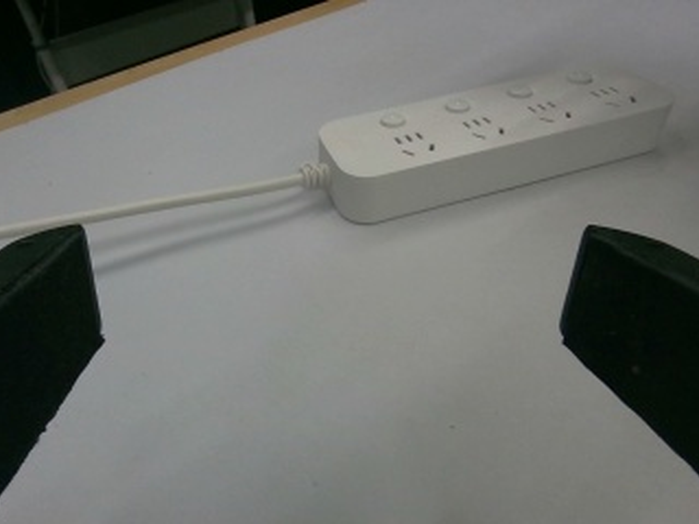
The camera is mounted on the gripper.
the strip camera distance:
10.3 inches
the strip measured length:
8.0 inches
